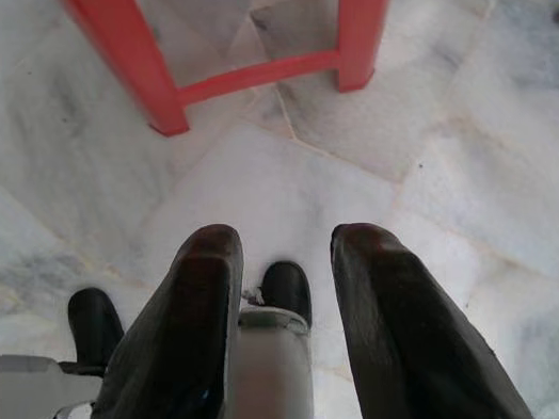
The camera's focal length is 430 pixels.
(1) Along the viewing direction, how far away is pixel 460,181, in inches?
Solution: 24.7
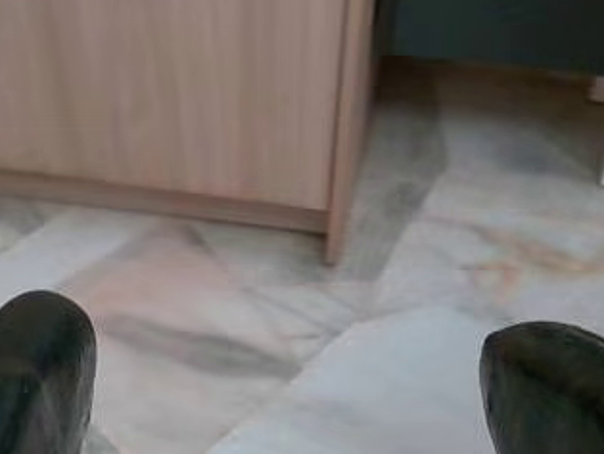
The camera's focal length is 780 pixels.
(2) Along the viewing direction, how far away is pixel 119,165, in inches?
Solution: 37.5
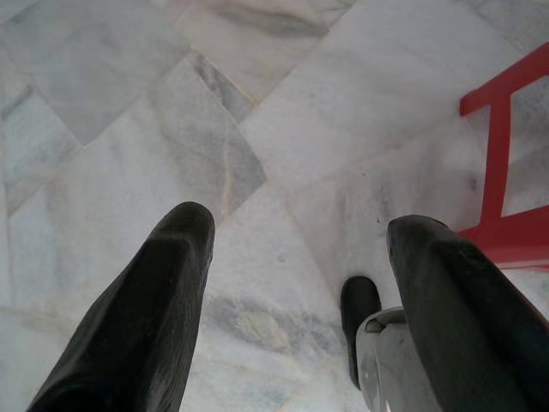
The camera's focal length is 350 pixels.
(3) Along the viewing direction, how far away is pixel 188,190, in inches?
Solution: 26.9
